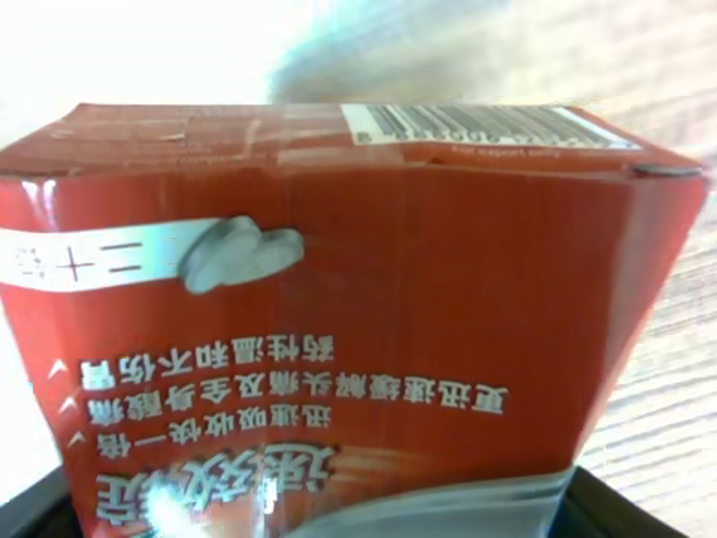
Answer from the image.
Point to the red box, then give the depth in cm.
<320, 313>, 5.5 cm

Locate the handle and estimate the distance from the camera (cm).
This photo doesn't show any handle.

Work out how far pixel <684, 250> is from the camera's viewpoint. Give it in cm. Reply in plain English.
The range from the camera to pixel <684, 250> is 19.5 cm.

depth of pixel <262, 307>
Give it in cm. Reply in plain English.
The scene depth at pixel <262, 307> is 5.4 cm.

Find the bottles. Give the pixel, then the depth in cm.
I don't see any bottles in this image.

